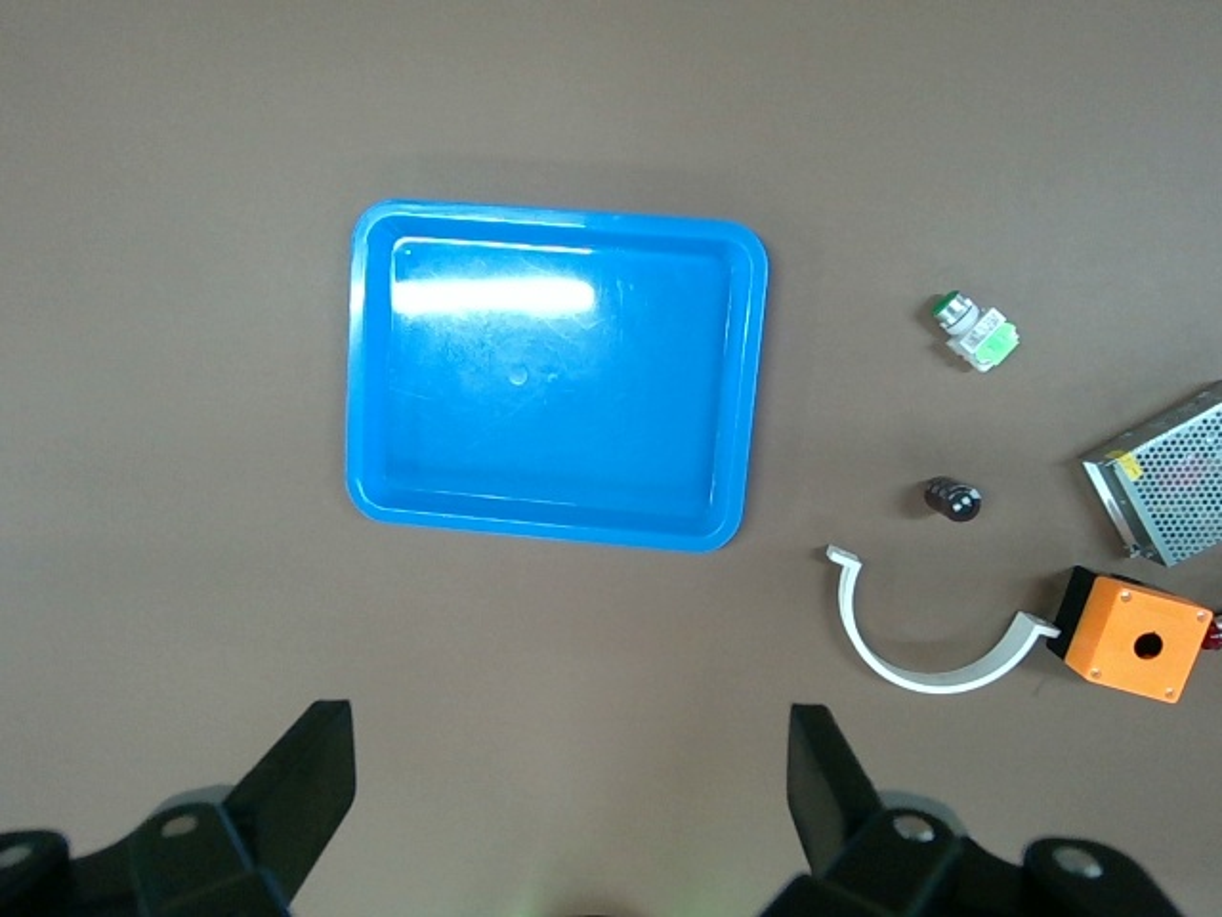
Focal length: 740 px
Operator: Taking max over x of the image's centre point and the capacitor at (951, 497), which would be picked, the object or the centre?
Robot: The object
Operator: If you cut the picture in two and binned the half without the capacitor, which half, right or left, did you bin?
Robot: Left
